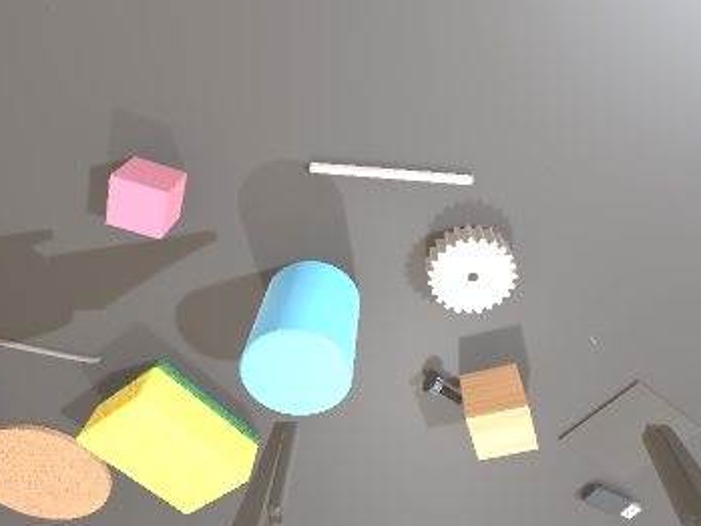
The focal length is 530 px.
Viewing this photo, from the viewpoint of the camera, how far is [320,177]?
0.865 ft

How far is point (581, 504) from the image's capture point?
0.377 m

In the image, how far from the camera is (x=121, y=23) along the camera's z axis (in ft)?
0.772

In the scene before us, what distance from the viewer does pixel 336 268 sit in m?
0.288

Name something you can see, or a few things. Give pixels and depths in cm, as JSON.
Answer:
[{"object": "cube", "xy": [145, 197], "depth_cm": 24.9}, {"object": "bolt", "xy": [436, 386], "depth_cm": 31.0}, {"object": "block", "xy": [497, 412], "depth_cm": 28.8}, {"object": "tile", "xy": [623, 428], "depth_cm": 33.2}, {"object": "gear", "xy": [471, 270], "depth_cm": 26.5}, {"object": "sponge", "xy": [171, 438], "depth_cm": 31.6}]

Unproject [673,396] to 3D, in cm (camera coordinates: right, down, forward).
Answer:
(20.7, 8.5, 31.9)

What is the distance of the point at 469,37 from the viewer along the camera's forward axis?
0.737ft

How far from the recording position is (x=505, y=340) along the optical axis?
12.04 inches

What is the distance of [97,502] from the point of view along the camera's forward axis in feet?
1.314

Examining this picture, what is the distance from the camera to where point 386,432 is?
1.153 ft
